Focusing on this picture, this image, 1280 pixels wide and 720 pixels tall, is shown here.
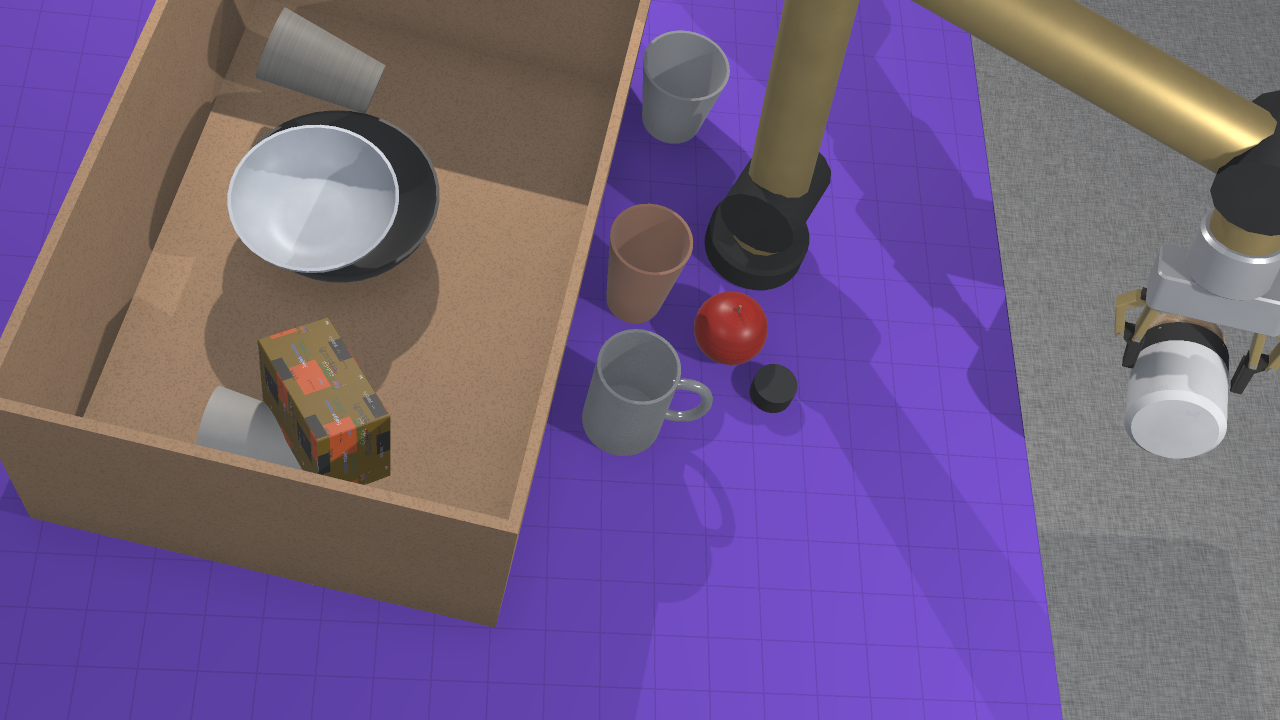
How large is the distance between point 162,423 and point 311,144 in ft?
0.932

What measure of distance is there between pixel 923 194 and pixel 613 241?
0.389 metres

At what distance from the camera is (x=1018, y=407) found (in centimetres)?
148.2

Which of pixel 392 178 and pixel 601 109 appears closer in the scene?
pixel 392 178

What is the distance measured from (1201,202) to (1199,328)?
1540 millimetres

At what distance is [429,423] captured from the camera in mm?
1374

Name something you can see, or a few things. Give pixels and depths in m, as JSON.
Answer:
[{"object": "box", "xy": [325, 404], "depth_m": 1.210}, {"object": "cup", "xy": [318, 64], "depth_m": 1.401}]

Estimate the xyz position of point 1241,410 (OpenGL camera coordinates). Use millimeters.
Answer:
(1011, -85, -2571)

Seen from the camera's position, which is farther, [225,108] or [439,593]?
[225,108]

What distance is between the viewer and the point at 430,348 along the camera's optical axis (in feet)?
4.623

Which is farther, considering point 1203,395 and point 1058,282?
point 1058,282

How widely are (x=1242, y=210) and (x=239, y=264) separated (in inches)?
34.23

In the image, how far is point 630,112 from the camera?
1.575 meters

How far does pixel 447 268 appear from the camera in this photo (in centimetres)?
145.1

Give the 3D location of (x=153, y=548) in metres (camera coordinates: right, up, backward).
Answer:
(-0.409, -0.158, -1.285)

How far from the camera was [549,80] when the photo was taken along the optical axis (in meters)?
1.574

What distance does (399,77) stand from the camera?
1546 mm

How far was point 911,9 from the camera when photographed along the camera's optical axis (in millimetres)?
1701
